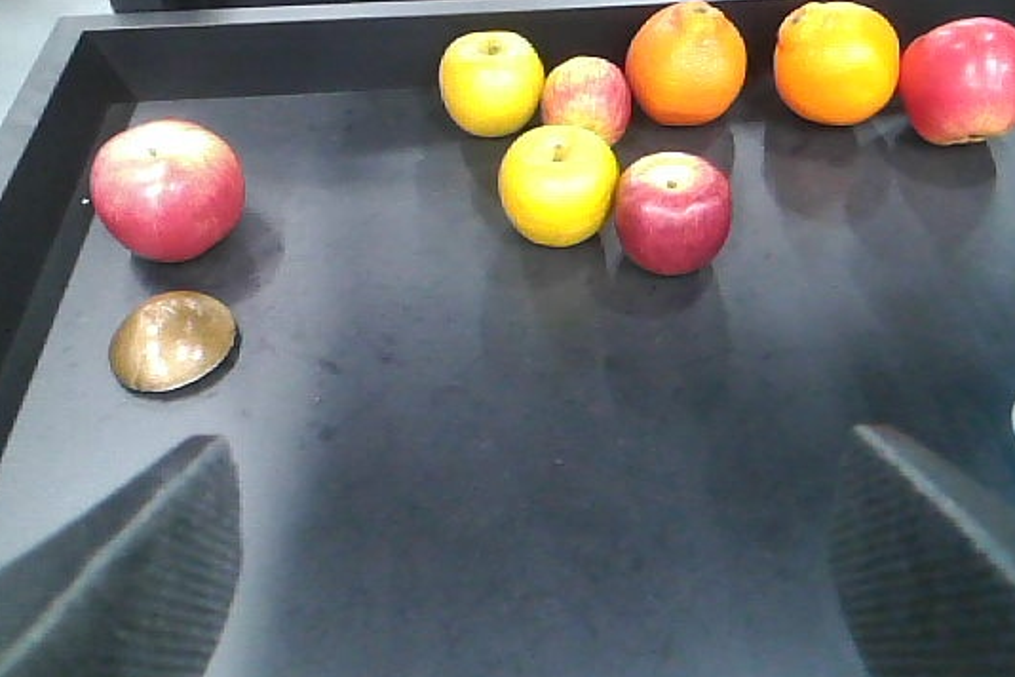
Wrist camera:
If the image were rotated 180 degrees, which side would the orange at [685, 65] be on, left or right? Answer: left
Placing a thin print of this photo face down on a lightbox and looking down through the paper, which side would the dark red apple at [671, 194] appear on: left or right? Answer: left
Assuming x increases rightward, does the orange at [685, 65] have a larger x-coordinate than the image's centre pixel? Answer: yes
